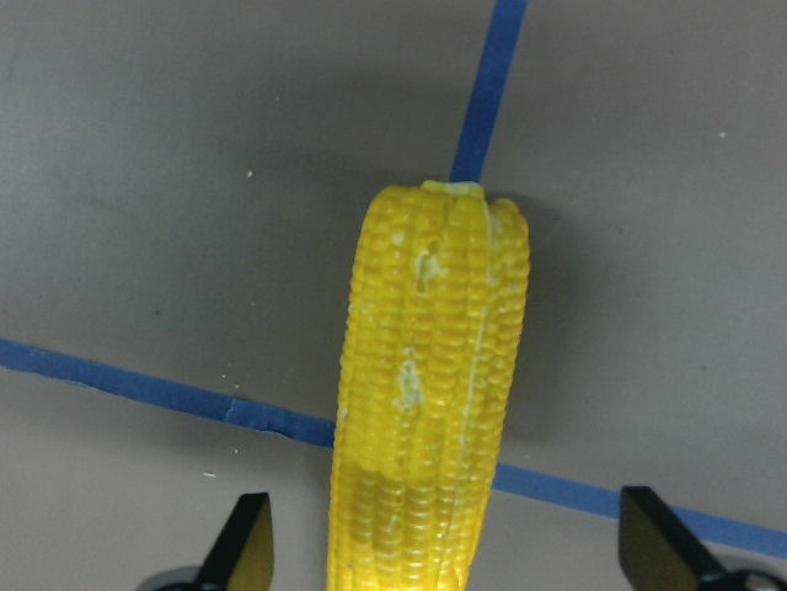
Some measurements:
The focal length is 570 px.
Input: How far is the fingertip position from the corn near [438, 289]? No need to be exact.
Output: Approx. 6 cm.
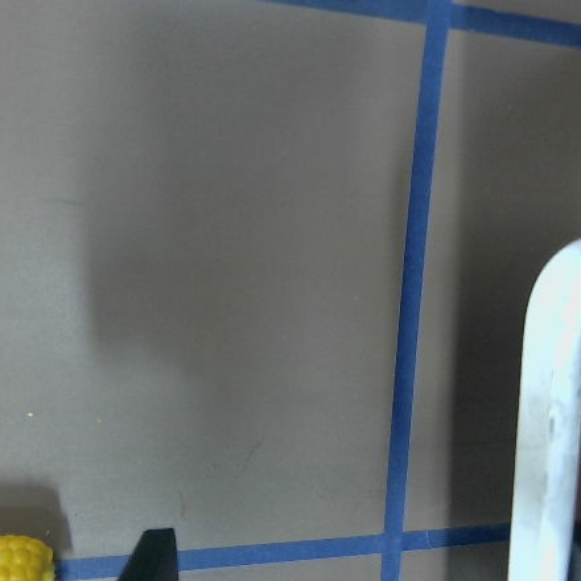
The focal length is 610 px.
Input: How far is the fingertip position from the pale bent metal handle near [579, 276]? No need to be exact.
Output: Approx. 9 cm.
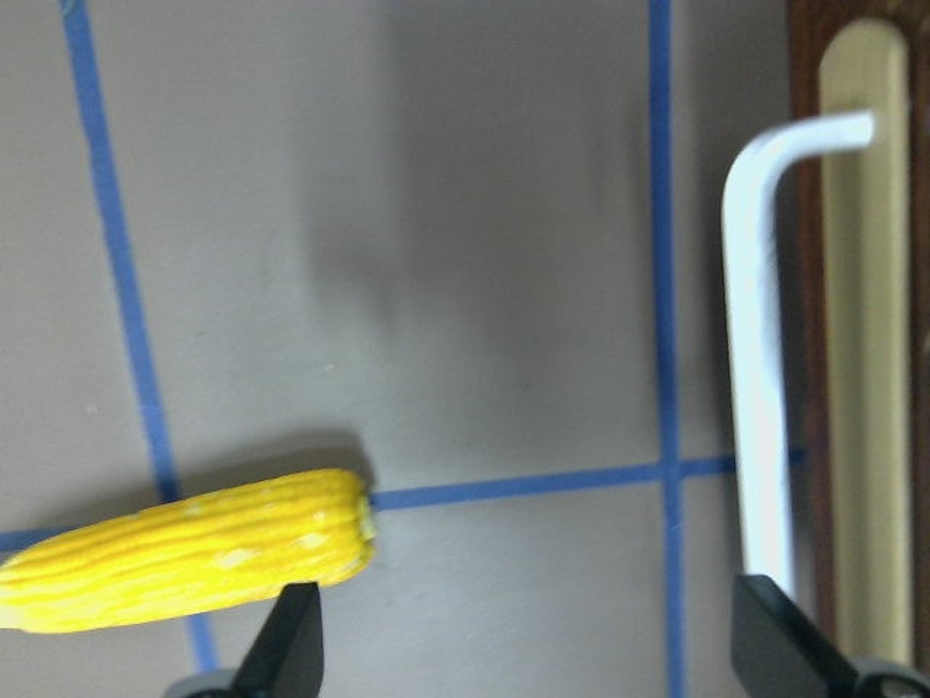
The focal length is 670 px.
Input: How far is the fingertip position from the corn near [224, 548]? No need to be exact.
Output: Approx. 16 cm.
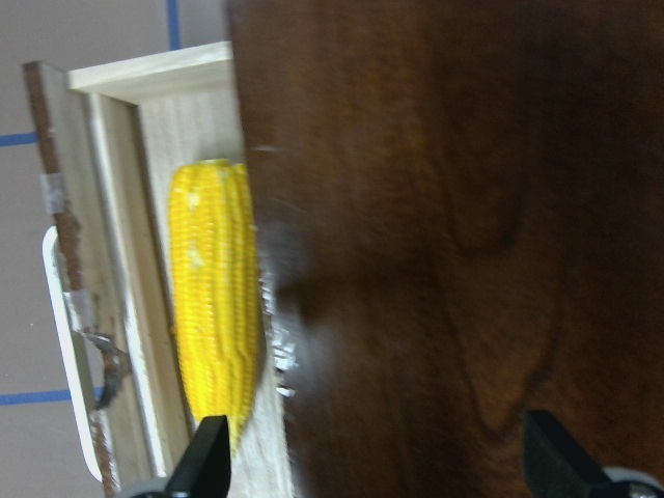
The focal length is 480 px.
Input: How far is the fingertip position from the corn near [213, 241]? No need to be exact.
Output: Approx. 15 cm.
